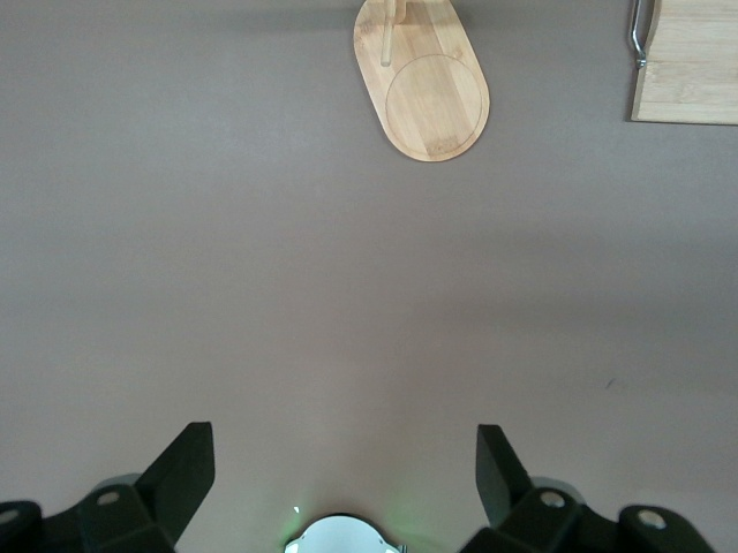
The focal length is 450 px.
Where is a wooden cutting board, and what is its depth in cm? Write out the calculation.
Location: (429, 97)
Opposite edges: (369, 94), (474, 55)
Apparent size = √((474 - 369)² + (94 - 55)²) = 112 px
Physical size ≈ 13.6 cm
Distance = focal length × physical size / apparent size = 450 × 13.6 / 112 = 54.6 cm
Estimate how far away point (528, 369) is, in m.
0.64
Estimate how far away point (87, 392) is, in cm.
68.7
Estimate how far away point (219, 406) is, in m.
0.68
